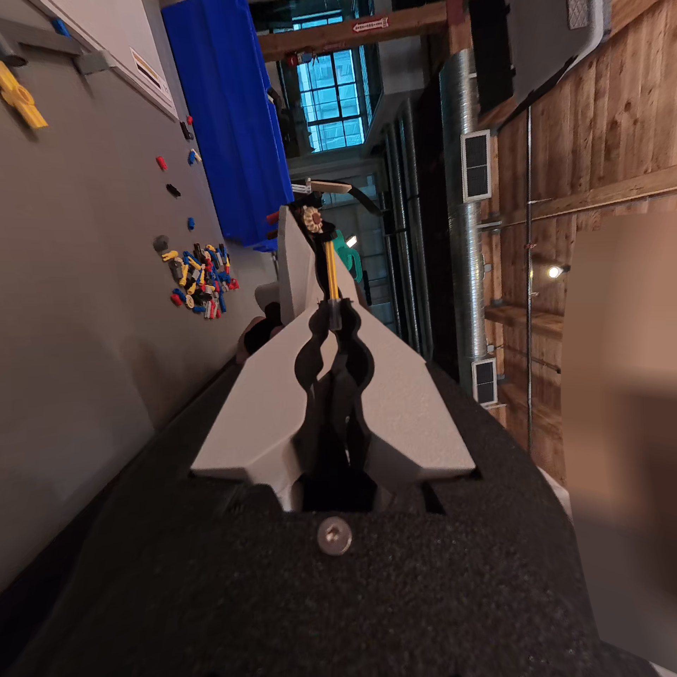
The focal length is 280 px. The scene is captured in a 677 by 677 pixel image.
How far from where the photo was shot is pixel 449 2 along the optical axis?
3389 millimetres

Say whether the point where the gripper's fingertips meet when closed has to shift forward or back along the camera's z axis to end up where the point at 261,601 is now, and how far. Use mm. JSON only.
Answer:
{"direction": "back", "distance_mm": 110}

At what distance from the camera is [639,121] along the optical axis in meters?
2.21

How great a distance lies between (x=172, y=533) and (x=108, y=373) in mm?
149

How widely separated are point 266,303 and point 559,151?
407.1 cm

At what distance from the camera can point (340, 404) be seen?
200mm

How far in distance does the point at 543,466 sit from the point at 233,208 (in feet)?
16.12

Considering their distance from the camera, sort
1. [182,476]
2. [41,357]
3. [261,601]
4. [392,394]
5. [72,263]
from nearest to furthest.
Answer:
[261,601], [182,476], [392,394], [41,357], [72,263]

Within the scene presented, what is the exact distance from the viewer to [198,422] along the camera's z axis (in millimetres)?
75

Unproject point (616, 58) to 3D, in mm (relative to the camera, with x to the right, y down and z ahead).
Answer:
(2243, -2260, 2289)

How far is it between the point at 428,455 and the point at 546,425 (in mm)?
4308

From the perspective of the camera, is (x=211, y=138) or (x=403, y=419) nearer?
(x=403, y=419)

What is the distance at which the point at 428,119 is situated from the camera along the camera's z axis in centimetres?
489.3

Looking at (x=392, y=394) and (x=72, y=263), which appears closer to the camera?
(x=392, y=394)

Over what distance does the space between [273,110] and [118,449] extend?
2.035 ft

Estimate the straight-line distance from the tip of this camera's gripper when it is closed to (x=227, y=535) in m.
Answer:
0.12

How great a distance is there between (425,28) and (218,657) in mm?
5350

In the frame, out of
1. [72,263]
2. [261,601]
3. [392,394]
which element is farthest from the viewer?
[72,263]

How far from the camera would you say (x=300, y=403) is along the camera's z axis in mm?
81

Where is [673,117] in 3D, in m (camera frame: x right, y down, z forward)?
(2.367, -1.562, 2.006)

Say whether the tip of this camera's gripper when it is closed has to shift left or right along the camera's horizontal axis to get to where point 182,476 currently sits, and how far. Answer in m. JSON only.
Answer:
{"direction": "left", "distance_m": 0.034}

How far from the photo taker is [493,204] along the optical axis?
4017 mm

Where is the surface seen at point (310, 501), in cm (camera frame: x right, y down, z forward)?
(-1.4, 8.6, 14.9)

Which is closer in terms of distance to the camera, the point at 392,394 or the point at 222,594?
the point at 222,594

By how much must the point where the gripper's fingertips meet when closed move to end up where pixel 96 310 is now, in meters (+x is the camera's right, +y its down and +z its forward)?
(-0.138, -0.002, 0.009)

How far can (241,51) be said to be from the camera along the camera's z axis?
0.35 meters

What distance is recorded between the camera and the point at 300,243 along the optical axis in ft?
0.49
